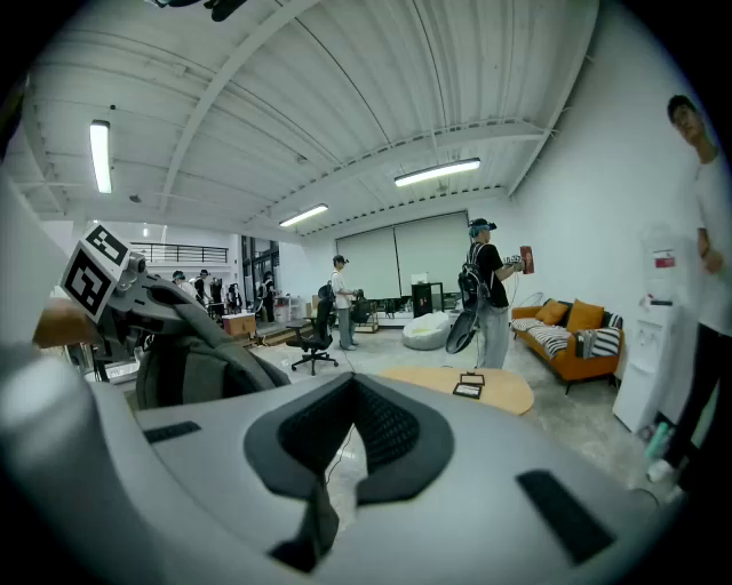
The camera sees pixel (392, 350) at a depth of 2.58 m.
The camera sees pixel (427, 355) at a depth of 2.21 m.
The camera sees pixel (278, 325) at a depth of 4.02 m.
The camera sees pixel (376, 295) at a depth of 4.07 m.
